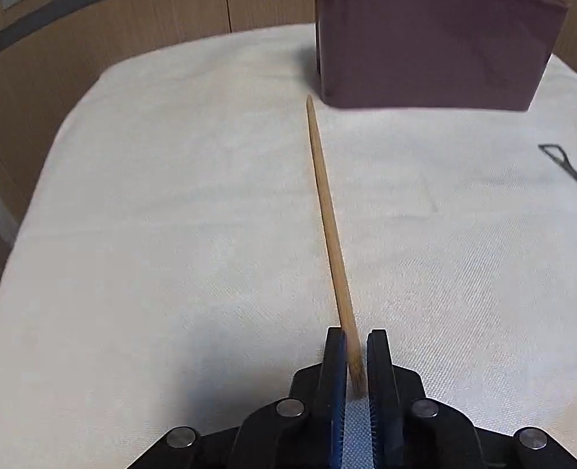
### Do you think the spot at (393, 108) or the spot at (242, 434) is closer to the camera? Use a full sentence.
Comparing the spot at (393, 108) with the spot at (242, 434), the nearer to the camera is the spot at (242, 434).

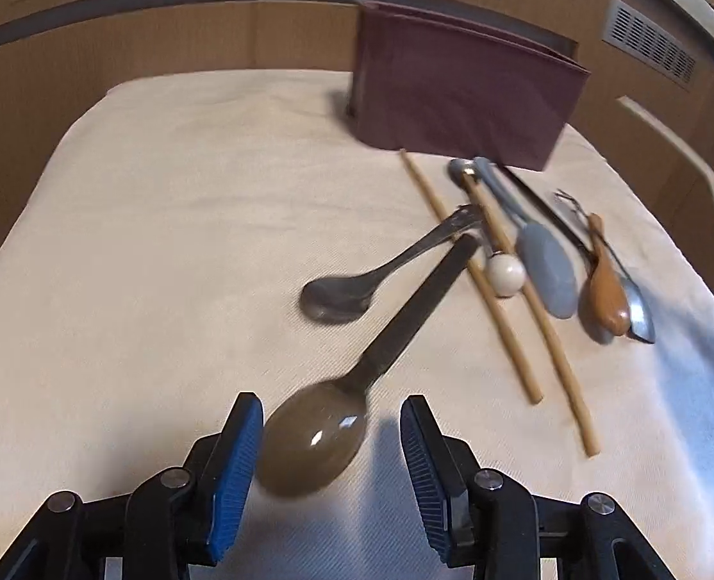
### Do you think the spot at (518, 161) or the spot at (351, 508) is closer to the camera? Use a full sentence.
Comparing the spot at (518, 161) with the spot at (351, 508), the nearer to the camera is the spot at (351, 508).

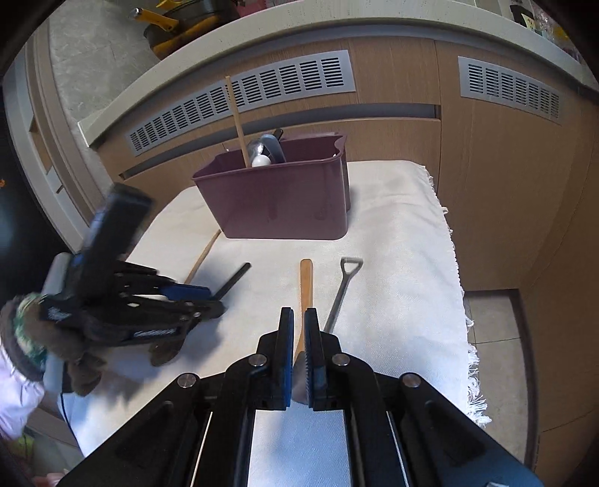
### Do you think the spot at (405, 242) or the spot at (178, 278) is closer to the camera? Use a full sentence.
Comparing the spot at (405, 242) with the spot at (178, 278), the nearer to the camera is the spot at (405, 242).

